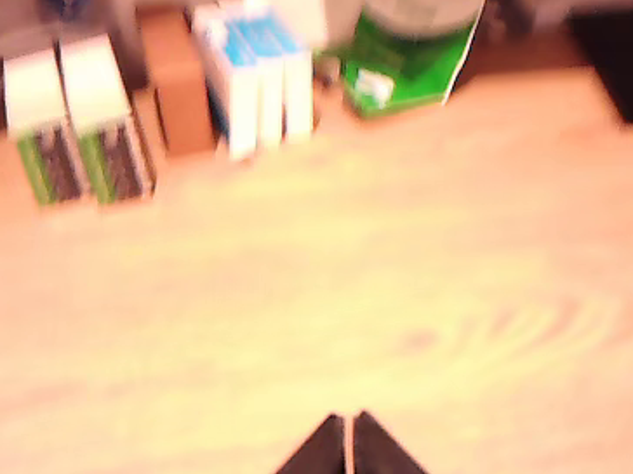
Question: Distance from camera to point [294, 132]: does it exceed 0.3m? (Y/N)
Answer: Y

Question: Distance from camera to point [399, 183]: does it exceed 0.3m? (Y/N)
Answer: Y

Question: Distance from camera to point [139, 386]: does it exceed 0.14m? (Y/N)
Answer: Y

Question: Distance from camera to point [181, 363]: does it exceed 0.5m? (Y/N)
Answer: N

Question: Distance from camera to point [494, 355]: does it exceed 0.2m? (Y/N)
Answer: Y

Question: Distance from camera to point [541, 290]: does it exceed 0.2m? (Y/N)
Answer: Y

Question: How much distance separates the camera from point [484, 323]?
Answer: Around 0.33m.

